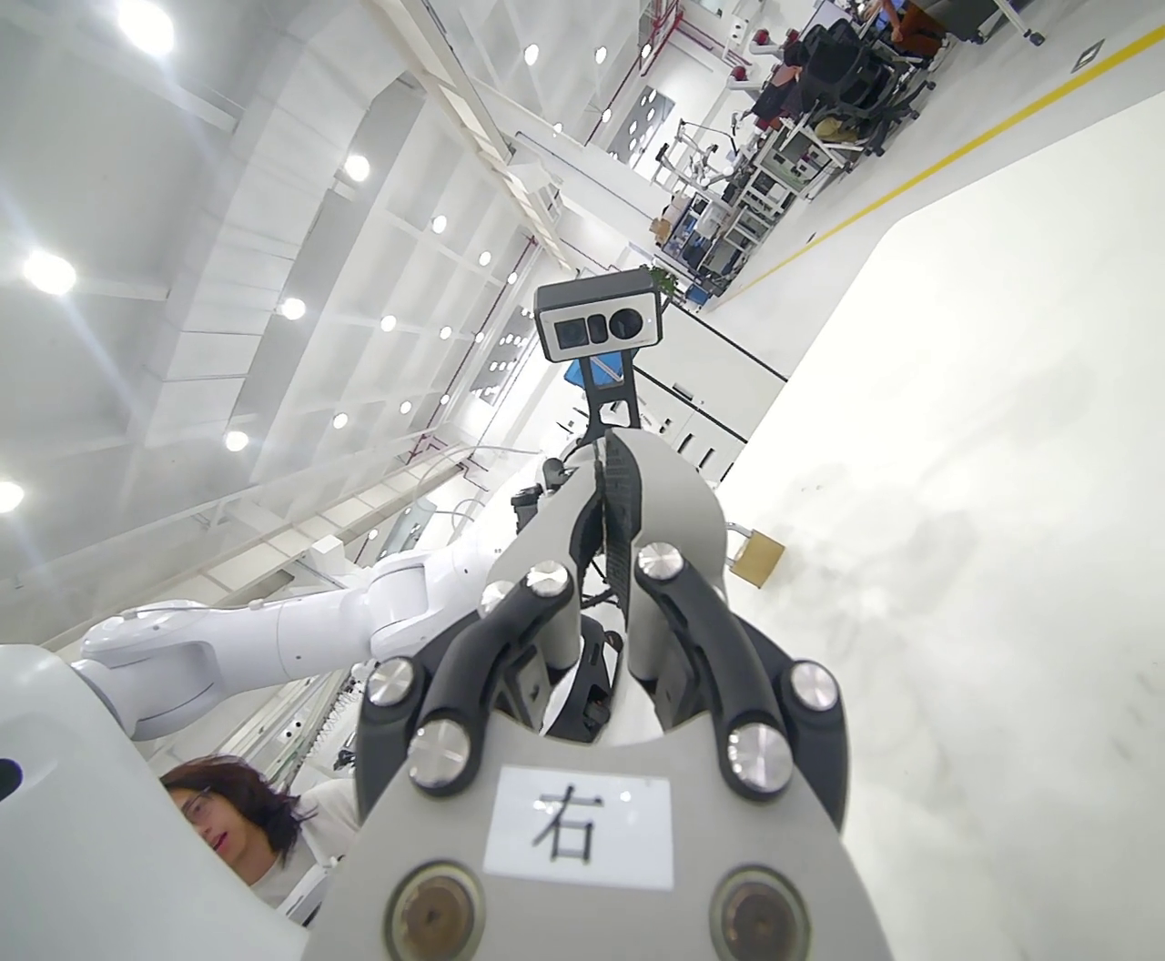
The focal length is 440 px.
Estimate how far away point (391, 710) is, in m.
0.066
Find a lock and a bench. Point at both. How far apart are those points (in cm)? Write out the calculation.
Lock: pixel (757, 553), depth ≈ 38.5 cm
Bench: pixel (957, 454), depth ≈ 26.0 cm
Difference in the image plane ≈ 11.6 cm
Depth difference = 38.5 - 26.0 = 12.5 cm
Distance = √(difference in the image plane² + depth difference²) = √(11.6² + 12.5²) = 17.1 cm
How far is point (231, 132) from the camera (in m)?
2.535
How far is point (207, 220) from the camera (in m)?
2.693
